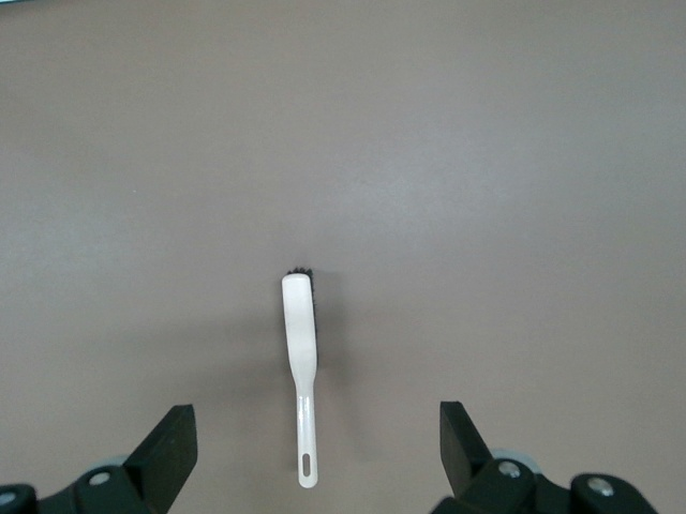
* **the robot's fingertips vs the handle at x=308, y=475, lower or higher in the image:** higher
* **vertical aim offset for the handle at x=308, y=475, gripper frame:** 268 mm down
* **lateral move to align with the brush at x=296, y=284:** 51 mm to the left
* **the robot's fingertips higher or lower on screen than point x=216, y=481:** higher
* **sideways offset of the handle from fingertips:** 35 mm to the left
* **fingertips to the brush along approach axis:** 392 mm
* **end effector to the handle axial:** 349 mm
